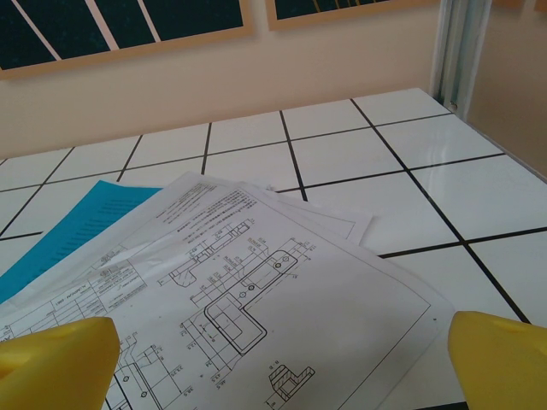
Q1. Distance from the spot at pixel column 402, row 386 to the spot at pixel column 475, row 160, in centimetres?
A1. 23.6 centimetres

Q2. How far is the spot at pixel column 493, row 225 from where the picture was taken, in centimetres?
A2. 24.7 centimetres

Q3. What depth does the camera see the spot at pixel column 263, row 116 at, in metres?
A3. 0.467 metres

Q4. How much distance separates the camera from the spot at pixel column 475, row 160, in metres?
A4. 0.315 metres

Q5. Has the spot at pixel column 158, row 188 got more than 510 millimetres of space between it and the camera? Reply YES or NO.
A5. NO

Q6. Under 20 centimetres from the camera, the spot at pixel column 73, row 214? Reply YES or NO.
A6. NO

